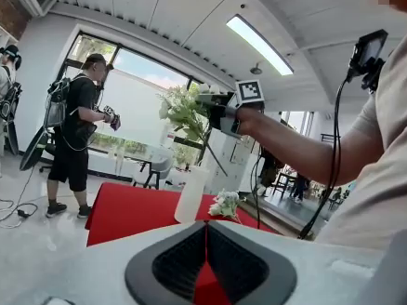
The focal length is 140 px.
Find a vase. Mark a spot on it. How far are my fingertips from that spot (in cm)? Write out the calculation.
Where the fingertips would meet: pixel (217, 216), depth: about 11.0 cm
Vase: pixel (189, 192), depth: about 53.9 cm
Forward = object depth - fingertip depth = 53.9 - 11.0 = 42.9 cm
Right of the fingertips: about -7.9 cm
Down from the fingertips: about 10.7 cm
Total distance = sqrt(forward^2 + right^2 + down^2) = sqrt(42.9^2 + (-7.9)^2 + 10.7^2) = 44.9 cm
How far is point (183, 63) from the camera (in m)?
2.657
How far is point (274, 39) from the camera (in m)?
1.620
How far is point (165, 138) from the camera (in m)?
2.452
